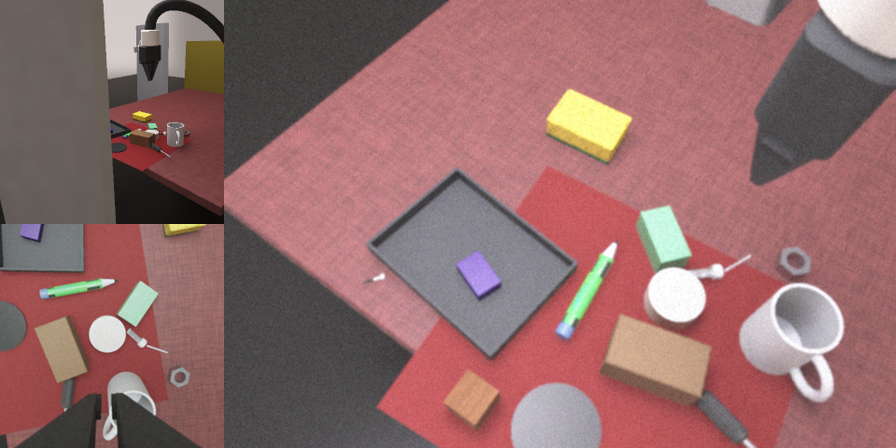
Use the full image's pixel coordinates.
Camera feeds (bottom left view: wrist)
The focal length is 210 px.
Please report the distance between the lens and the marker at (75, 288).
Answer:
Depth: 34.0 cm.
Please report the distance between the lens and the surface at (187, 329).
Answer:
Depth: 37.8 cm.
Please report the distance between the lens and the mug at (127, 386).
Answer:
Depth: 31.9 cm.
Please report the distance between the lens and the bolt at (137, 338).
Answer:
Depth: 36.3 cm.
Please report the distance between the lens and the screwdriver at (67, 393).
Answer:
Depth: 36.4 cm.
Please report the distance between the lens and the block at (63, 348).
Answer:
Depth: 32.3 cm.
